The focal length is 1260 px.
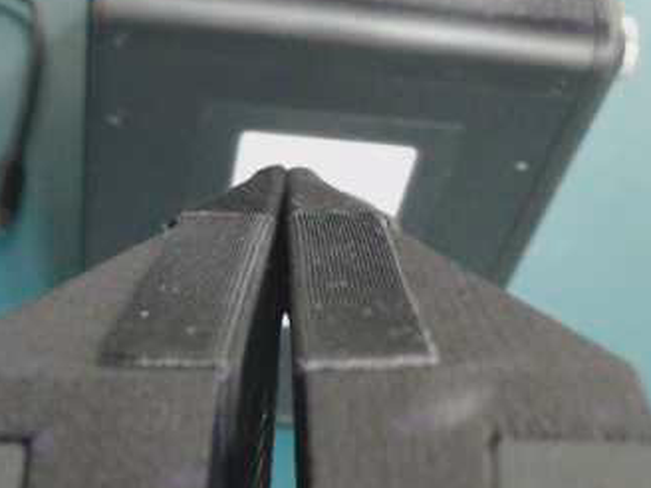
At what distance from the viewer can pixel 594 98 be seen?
0.29m

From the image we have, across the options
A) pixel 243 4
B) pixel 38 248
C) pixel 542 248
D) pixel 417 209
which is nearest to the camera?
pixel 243 4

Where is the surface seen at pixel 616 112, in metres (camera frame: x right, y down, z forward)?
(0.124, -0.056, 0.538)

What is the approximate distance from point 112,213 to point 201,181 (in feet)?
0.09

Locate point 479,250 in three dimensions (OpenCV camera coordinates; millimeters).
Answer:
(41, 2, 339)

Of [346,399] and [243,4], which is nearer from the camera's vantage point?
[346,399]

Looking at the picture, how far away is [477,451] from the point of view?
8.3cm

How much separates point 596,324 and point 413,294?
0.38m

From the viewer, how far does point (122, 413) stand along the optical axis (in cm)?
8.6

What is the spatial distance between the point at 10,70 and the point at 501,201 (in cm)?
24.6

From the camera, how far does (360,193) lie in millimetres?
317

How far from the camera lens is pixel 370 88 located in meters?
0.28

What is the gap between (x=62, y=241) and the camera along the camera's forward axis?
17.85 inches

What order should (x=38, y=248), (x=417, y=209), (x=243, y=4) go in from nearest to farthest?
1. (x=243, y=4)
2. (x=417, y=209)
3. (x=38, y=248)

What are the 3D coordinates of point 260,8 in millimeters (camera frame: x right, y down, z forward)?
(-14, -51, 270)

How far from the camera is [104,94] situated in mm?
286

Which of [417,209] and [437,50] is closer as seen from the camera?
[437,50]

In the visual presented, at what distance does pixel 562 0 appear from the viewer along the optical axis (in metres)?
0.28

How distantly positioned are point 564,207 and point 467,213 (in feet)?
0.62

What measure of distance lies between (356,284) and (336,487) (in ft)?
0.11

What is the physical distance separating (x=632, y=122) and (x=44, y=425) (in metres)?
0.48

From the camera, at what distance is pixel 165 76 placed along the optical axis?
28.1 centimetres

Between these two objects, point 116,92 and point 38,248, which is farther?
point 38,248
